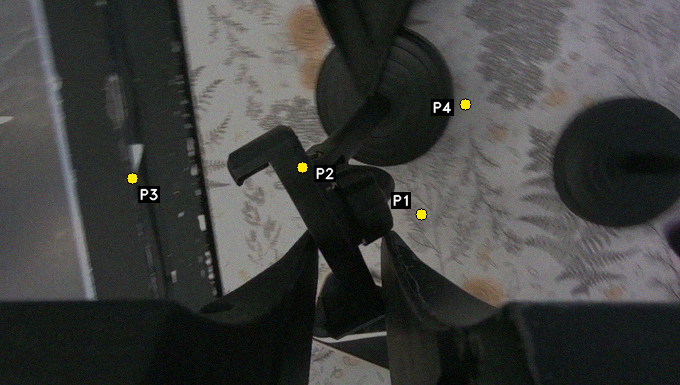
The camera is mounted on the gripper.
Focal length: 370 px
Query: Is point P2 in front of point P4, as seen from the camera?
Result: Yes.
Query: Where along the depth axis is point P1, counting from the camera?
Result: About 33.5 cm from the camera.
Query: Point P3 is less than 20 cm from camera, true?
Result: No.
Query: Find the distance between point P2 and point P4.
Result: Straight line: 24.3 cm.
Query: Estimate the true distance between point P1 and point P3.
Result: Around 27.1 cm.
